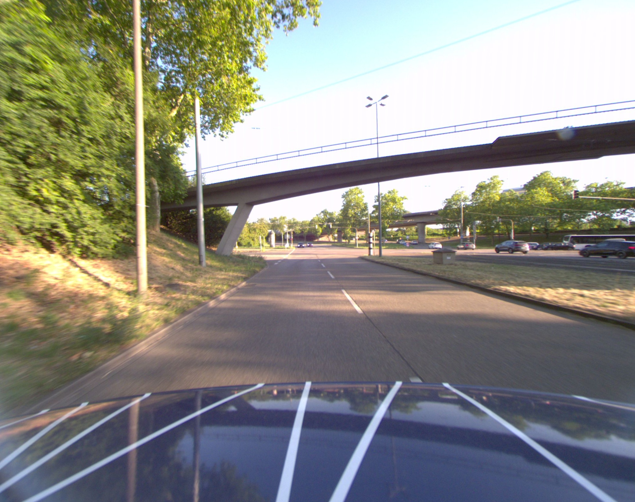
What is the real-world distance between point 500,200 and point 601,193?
68.6ft

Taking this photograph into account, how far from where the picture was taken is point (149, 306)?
6.41 m

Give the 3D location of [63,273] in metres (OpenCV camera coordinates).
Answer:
(-6.64, 0.58, 6.75)

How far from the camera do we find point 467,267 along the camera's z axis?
16481 mm

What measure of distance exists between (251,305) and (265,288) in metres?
2.92

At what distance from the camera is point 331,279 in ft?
42.3

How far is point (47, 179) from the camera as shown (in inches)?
240

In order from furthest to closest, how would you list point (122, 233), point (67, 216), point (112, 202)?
point (122, 233) → point (112, 202) → point (67, 216)

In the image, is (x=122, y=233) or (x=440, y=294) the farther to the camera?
(x=122, y=233)

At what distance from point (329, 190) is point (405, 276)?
25.6 feet

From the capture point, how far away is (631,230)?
75581 mm

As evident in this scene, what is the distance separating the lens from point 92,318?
5331mm

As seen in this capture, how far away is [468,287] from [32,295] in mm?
11458

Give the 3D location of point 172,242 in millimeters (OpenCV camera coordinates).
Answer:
(-8920, -541, 16091)

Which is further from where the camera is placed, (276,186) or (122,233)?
(276,186)

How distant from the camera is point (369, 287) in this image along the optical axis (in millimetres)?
10435

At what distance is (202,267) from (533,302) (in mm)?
12681

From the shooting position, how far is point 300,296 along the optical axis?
845 centimetres

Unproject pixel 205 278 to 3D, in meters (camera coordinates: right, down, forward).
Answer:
(-4.92, 1.20, 11.52)

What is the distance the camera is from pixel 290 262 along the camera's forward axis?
2499 centimetres

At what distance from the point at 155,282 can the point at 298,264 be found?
13532mm

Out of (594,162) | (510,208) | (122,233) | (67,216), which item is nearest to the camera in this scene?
(67,216)

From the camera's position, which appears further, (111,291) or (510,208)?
(510,208)
